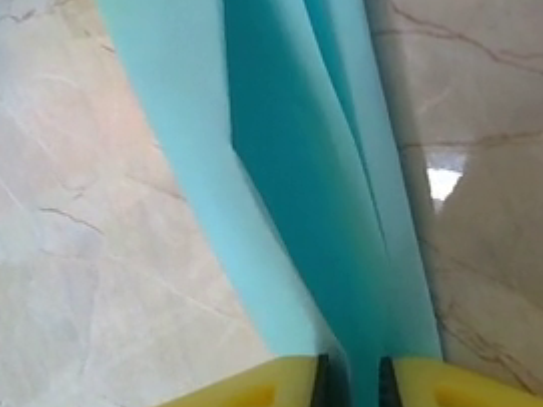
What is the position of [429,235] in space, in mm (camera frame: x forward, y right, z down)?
(85, 17, 3)

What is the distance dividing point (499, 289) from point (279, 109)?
32 mm

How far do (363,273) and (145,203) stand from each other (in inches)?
1.68

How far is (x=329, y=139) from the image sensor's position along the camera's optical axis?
8.7 cm

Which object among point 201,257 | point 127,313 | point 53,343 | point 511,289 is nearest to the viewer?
point 511,289

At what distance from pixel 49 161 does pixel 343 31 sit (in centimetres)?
7.3

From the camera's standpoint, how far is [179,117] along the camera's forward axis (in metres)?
0.105

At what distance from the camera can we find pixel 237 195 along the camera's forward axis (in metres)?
0.102

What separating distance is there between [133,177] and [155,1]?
0.031m

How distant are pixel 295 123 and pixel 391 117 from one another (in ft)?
0.041

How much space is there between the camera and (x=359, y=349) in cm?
9.6

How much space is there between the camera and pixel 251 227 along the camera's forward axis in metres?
0.103

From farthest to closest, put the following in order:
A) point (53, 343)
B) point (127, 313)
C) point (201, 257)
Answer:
1. point (53, 343)
2. point (127, 313)
3. point (201, 257)

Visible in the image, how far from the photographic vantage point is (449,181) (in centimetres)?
8.1

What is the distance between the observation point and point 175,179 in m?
0.114

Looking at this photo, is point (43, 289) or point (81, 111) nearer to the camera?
point (81, 111)

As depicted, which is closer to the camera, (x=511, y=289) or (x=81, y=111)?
(x=511, y=289)

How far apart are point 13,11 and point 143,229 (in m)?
0.041

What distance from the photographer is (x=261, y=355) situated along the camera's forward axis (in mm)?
116

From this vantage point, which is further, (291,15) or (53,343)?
(53,343)

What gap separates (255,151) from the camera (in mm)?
97

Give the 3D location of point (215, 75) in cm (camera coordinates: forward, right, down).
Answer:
(9.6, -0.7, -1.6)

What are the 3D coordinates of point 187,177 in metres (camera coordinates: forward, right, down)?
(0.109, -0.011, -0.004)
